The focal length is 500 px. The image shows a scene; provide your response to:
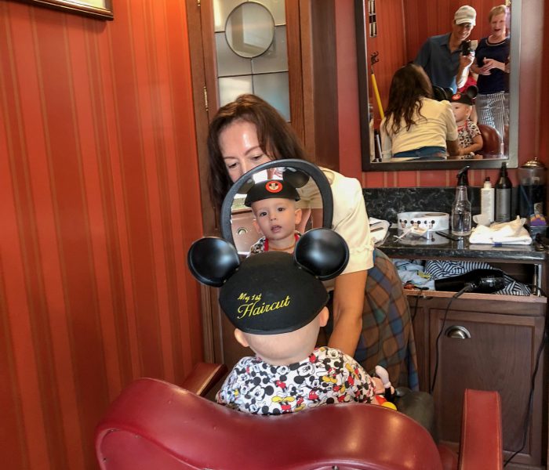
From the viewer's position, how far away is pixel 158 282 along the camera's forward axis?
2.01m

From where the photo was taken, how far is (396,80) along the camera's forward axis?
91.3 inches

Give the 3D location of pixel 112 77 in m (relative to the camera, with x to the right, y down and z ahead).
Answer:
(-0.56, -0.54, 1.72)

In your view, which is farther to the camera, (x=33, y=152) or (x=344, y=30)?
(x=344, y=30)

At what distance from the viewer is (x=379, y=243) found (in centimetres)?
209

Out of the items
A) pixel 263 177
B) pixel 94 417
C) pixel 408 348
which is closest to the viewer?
pixel 263 177

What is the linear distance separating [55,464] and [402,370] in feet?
3.50

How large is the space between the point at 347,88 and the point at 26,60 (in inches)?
59.3

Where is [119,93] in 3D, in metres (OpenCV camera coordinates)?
(-0.54, -0.50, 1.76)

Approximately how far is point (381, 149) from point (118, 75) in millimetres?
1258

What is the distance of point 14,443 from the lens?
53.5 inches

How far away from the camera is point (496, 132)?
7.09ft

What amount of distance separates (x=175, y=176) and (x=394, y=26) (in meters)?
1.22

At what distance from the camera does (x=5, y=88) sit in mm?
1331

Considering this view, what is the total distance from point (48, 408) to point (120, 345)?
36 centimetres

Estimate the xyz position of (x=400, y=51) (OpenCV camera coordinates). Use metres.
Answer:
(0.58, -0.84, 2.29)

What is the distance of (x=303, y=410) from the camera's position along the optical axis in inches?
22.4

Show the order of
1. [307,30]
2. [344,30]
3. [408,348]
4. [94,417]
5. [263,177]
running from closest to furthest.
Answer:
[263,177]
[408,348]
[94,417]
[307,30]
[344,30]

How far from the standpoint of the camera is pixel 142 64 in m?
1.88

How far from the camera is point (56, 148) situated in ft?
4.87

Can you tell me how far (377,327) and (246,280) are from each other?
0.66m

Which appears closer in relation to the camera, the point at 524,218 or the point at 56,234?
the point at 56,234

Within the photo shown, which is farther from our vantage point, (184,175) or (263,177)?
(184,175)
